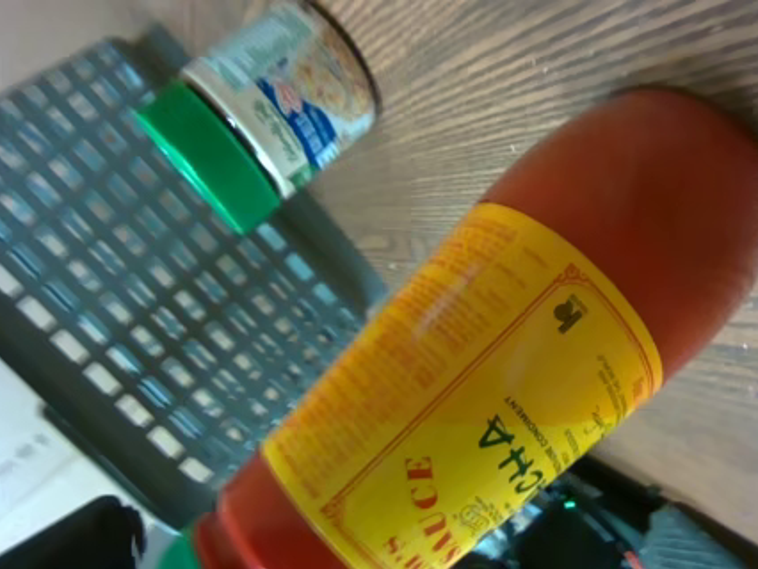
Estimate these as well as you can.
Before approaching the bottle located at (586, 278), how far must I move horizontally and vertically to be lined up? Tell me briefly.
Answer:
Move 33 mm right and 33 mm up.
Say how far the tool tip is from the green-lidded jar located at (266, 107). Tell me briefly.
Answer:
The gap is 185 mm.
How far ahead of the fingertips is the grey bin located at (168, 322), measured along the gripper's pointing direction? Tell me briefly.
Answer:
368 mm in the pointing direction.
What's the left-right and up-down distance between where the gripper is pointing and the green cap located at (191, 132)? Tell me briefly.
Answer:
I'd say 83 mm left and 44 mm up.
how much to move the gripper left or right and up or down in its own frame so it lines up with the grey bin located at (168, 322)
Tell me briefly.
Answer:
Move 203 mm left and 135 mm down.
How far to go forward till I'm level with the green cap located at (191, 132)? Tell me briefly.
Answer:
That'd be 156 mm.
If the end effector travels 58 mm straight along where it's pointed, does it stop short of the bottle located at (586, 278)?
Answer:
no
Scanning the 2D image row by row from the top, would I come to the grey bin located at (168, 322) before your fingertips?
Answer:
Yes.
